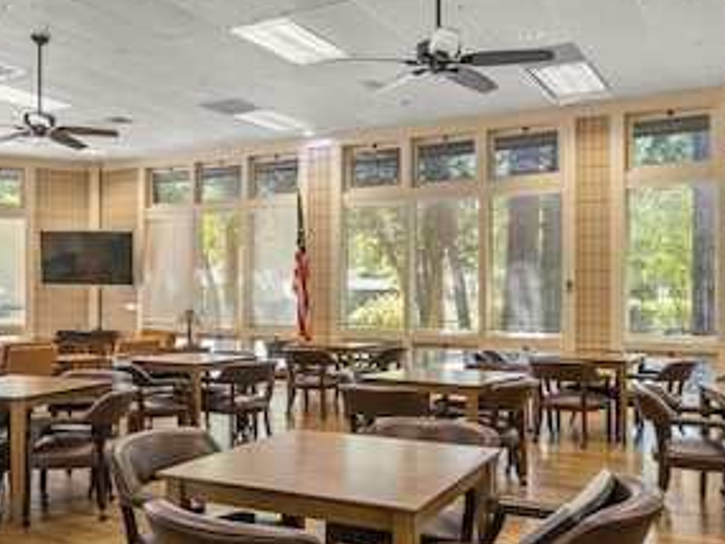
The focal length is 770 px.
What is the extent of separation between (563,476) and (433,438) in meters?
2.82

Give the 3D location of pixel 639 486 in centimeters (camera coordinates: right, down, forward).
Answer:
(86, 67, 243)

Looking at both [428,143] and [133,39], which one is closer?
[133,39]

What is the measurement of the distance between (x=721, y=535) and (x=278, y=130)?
317 inches

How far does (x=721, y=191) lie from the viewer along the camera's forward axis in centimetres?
902

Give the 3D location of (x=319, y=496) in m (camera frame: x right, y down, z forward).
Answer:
(-0.14, 0.68, 2.30)

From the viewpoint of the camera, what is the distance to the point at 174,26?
264 inches

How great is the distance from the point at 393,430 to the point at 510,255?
6.97 metres

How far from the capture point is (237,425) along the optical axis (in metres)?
7.14

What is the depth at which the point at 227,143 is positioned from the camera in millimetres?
11933

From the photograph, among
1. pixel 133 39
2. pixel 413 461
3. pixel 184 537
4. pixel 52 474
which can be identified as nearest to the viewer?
pixel 184 537

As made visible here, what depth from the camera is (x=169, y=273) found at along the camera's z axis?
12849mm

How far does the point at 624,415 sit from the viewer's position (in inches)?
284

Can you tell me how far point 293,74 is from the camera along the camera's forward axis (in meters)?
8.22

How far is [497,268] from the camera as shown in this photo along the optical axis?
33.7ft

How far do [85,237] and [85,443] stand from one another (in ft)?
27.0

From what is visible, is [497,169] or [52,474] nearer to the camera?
[52,474]

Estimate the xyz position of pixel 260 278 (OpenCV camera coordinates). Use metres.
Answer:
(-1.62, 0.11, 11.98)

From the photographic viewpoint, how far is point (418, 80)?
8458mm

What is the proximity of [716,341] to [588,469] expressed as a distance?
12.2ft

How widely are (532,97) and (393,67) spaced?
2.14 meters

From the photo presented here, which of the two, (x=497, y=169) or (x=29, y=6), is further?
(x=497, y=169)

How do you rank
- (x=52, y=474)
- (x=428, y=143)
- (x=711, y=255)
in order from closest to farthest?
(x=52, y=474) < (x=711, y=255) < (x=428, y=143)
